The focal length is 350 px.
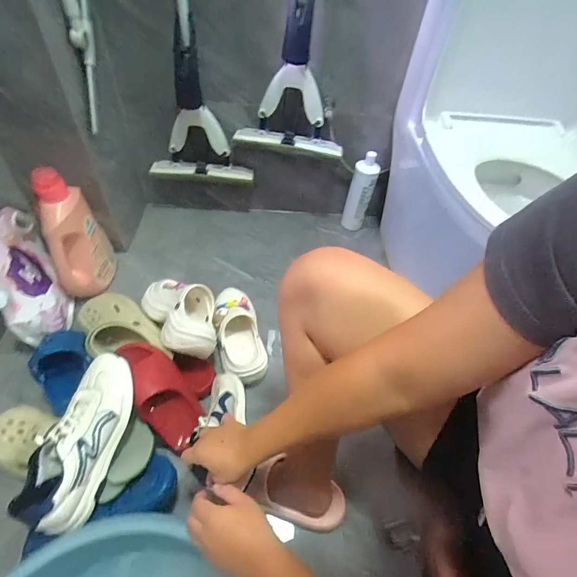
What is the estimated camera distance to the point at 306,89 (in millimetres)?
900

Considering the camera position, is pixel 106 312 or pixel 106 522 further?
pixel 106 312

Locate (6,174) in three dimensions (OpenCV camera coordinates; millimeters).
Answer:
(-676, -274, 827)

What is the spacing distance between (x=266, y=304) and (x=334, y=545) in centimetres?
56.2

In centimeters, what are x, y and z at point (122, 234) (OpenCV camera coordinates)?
(-50.0, -16.2, 104.0)

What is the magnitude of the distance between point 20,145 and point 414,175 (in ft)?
3.398

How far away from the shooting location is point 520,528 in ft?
0.882

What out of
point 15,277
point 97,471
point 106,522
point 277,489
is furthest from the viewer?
point 15,277

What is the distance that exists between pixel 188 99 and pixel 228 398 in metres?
0.790

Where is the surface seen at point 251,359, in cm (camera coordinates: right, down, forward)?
(-8.2, 15.8, 77.2)

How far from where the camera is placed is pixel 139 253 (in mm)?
1068

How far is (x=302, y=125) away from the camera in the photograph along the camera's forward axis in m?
1.007

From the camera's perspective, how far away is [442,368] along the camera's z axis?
314 millimetres

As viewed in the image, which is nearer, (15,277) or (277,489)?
(277,489)

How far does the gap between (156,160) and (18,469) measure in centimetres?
88.2

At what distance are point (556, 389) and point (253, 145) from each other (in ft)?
3.143

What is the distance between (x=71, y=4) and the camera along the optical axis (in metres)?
0.698

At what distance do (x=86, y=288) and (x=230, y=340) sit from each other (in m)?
0.415

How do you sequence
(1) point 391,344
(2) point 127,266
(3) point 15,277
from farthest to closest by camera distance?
(2) point 127,266 → (3) point 15,277 → (1) point 391,344

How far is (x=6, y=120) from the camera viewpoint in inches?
29.77

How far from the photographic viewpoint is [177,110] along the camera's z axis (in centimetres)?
96.9

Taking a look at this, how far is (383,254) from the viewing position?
1.192 metres
